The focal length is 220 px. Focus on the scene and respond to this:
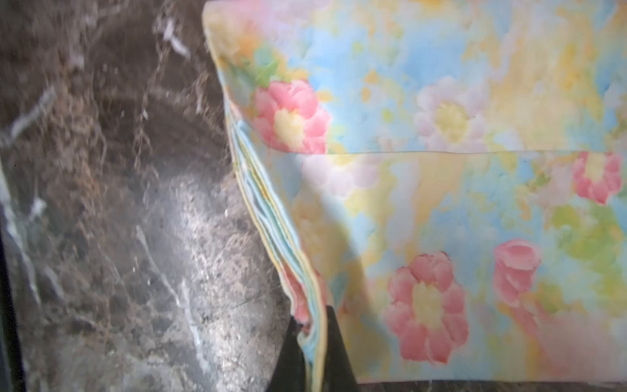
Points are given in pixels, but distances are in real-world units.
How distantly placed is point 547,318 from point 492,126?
0.102 meters

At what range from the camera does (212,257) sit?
0.124 metres

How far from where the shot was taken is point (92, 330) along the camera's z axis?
11.5cm

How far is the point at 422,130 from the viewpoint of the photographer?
12.2 cm

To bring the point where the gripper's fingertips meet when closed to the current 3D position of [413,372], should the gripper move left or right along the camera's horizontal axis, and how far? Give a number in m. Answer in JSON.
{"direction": "right", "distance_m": 0.050}

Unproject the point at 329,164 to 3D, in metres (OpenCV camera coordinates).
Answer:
(0.010, -0.016, 0.118)

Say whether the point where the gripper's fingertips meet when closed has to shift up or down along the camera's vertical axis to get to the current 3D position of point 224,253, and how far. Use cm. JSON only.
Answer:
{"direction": "up", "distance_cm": 2.0}

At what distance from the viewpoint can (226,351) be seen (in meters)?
0.119

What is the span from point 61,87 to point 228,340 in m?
0.166

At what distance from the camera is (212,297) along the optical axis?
122 mm

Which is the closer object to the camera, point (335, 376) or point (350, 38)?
point (335, 376)

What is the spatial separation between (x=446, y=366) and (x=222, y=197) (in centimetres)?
14.4

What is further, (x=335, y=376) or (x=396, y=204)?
(x=396, y=204)

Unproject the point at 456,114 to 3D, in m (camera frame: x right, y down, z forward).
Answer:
(0.082, -0.042, 0.124)

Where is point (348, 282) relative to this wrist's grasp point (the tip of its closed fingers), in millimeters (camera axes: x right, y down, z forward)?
(19, -9, 17)

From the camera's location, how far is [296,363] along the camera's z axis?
6.5 cm

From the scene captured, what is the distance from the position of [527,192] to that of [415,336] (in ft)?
0.330

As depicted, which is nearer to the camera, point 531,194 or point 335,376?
point 335,376

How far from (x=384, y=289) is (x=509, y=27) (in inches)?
6.09

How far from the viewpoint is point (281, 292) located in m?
0.125

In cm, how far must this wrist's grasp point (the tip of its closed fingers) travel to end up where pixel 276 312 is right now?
3.7

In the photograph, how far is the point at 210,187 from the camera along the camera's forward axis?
128 millimetres

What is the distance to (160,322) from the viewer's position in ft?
0.388

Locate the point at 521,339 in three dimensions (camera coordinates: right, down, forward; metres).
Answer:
(0.110, 0.070, 0.114)

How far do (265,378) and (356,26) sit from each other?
184mm
